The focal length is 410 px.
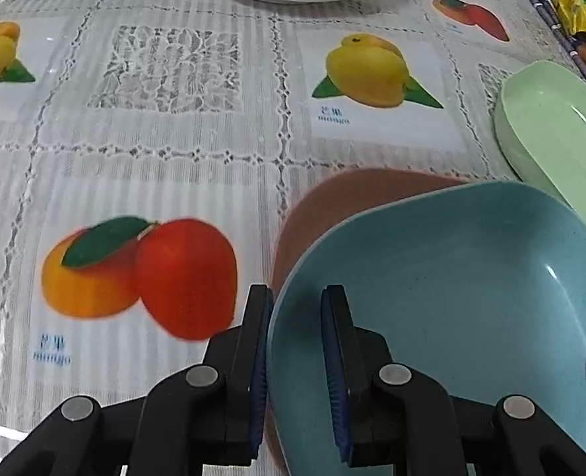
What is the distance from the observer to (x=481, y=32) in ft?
0.959

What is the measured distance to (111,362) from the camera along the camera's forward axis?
0.463ft

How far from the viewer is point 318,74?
217 millimetres

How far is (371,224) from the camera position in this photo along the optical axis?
0.400ft

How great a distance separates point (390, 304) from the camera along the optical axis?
13.4 cm

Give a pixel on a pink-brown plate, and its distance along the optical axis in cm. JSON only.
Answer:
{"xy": [335, 199], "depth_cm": 15.8}

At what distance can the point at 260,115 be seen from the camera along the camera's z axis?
0.199 metres

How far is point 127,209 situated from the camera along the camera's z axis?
0.167m

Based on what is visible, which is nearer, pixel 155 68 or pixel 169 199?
pixel 169 199

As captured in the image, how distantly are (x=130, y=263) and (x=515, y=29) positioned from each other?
15.46 inches

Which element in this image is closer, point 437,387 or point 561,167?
point 437,387

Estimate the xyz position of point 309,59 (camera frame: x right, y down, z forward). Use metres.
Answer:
(0.010, -0.104, 0.222)

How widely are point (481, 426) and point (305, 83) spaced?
7.59 inches

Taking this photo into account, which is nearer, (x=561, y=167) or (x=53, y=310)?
(x=53, y=310)

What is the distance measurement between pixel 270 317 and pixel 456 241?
8.0 centimetres

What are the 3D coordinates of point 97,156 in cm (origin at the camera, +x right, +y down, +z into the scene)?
(-9.2, -3.6, 17.2)

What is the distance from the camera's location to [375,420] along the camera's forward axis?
0.232ft

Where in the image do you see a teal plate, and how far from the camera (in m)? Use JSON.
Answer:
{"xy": [467, 298], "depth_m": 0.143}

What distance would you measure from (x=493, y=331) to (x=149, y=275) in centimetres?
13.8
